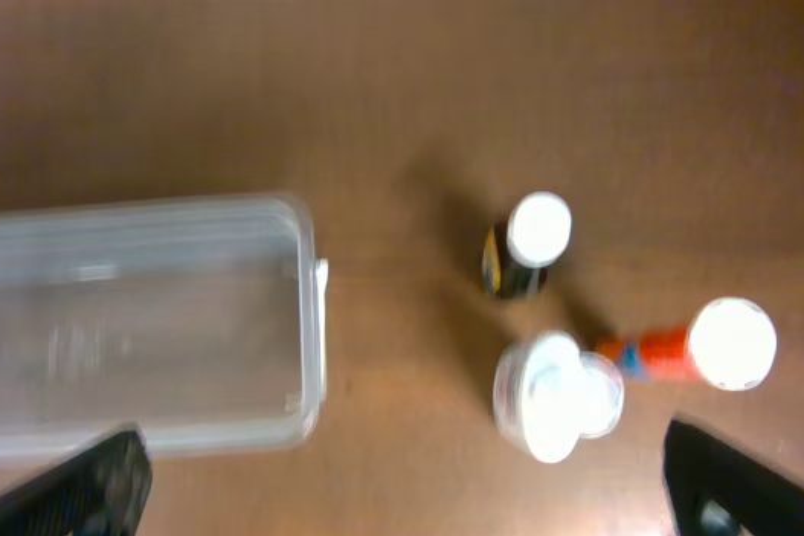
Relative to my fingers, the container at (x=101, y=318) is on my left.
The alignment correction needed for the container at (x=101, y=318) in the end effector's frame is 0.217 m left and 0.115 m down.
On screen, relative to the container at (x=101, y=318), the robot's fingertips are lower.
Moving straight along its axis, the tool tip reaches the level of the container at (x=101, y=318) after 0.251 m.
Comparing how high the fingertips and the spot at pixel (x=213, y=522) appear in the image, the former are higher.
